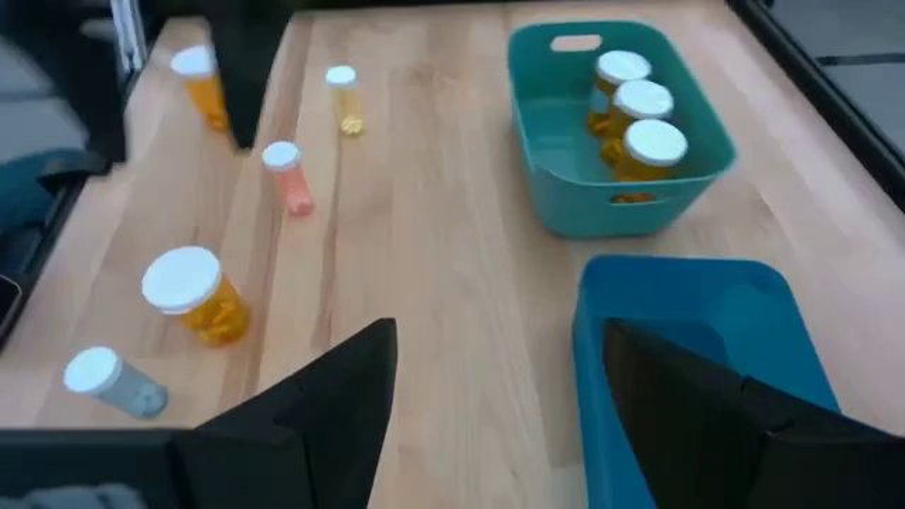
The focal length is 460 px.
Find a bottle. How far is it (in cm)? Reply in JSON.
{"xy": [280, 156], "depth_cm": 34.3}
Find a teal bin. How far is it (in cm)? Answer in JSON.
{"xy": [573, 188], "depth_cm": 31.5}
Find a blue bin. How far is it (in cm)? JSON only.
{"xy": [714, 304], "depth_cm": 31.4}
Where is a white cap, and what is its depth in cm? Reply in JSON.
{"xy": [180, 282], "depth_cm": 27.5}
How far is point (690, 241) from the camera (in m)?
0.375
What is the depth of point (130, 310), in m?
0.338
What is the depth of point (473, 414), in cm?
29.6
